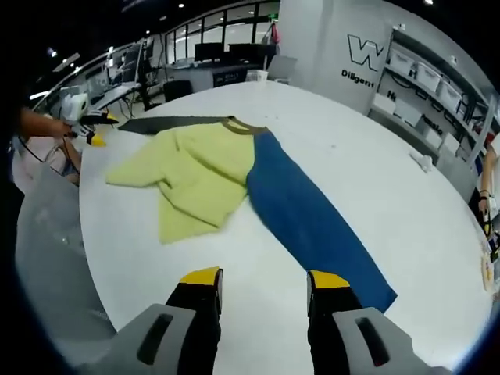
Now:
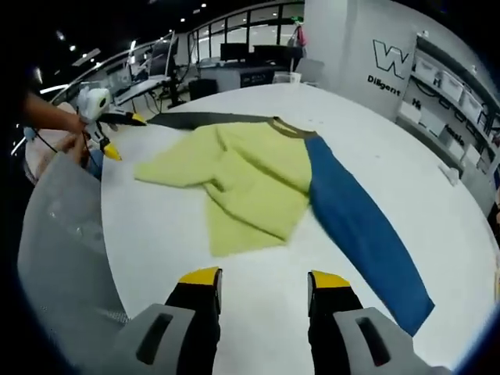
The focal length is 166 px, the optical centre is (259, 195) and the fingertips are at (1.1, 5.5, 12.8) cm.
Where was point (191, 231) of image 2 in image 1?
[146, 224]
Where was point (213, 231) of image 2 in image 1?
[163, 223]
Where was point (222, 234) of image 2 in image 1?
[169, 225]
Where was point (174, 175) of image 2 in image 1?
[136, 177]
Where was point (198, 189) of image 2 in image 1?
[154, 188]
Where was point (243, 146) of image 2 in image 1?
[193, 147]
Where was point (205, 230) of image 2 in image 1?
[156, 223]
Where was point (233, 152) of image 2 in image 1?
[185, 153]
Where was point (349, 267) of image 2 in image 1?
[283, 252]
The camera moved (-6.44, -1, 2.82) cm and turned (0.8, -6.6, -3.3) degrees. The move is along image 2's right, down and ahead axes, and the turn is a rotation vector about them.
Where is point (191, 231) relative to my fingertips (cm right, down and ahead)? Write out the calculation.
In image 1: (146, 224)
Lens distortion: too large to triangulate
Estimated depth ~ 20.7 cm
Right of the camera ~ -9.1 cm
Down from the camera ~ 4.8 cm
Offset = (right, down, depth) - fingertips = (-9.1, 4.8, 20.7) - (1.1, 5.5, 12.8) = (-10.2, -0.7, 7.9) cm
Between the fingers? no
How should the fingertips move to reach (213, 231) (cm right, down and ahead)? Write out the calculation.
In image 1: (163, 223)
Lens distortion: too large to triangulate
Estimated depth ~ 20.8 cm
Right of the camera ~ -6.0 cm
Down from the camera ~ 4.7 cm
Offset = (right, down, depth) - fingertips = (-6.0, 4.7, 20.8) - (1.1, 5.5, 12.8) = (-7.1, -0.8, 8.0) cm
Between the fingers? no
